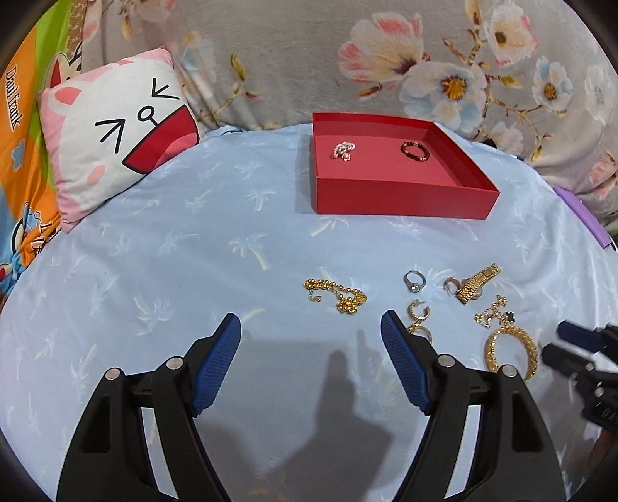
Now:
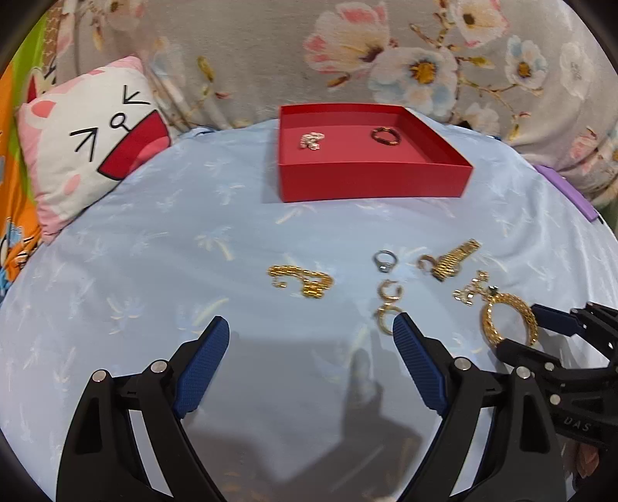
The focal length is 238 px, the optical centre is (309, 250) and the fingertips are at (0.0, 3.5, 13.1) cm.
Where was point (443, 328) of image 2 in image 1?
[463, 349]
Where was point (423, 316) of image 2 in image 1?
[445, 336]
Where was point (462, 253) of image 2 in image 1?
[484, 277]
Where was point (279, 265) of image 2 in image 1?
[314, 278]
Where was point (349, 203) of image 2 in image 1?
[381, 220]
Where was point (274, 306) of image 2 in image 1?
[310, 320]
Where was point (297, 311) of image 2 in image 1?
[332, 325]
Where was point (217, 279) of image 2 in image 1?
[252, 288]
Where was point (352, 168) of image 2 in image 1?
[388, 186]
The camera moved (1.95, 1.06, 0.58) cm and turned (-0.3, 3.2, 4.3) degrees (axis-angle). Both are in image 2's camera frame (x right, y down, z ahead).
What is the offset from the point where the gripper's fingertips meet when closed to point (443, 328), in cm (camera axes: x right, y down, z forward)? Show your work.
Match in image 1: (463, 349)
Lens distortion: too large to triangulate
Depth: about 14.3 cm
Right of the camera: about 9.5 cm
Down from the camera: about 5.5 cm
Offset = (right, down, depth) - fingertips = (9.5, 5.5, 14.3) - (0.0, 3.5, 13.1) = (9.5, 2.0, 1.2) cm
Would the fingertips close on that exact spot? no
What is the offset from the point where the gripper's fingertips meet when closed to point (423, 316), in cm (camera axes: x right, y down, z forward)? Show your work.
Match in image 1: (445, 336)
Lens distortion: too large to triangulate
Depth: about 15.2 cm
Right of the camera: about 8.2 cm
Down from the camera: about 4.7 cm
Offset = (right, down, depth) - fingertips = (8.2, 4.7, 15.2) - (0.0, 3.5, 13.1) = (8.2, 1.2, 2.1) cm
Would the fingertips close on that exact spot? no
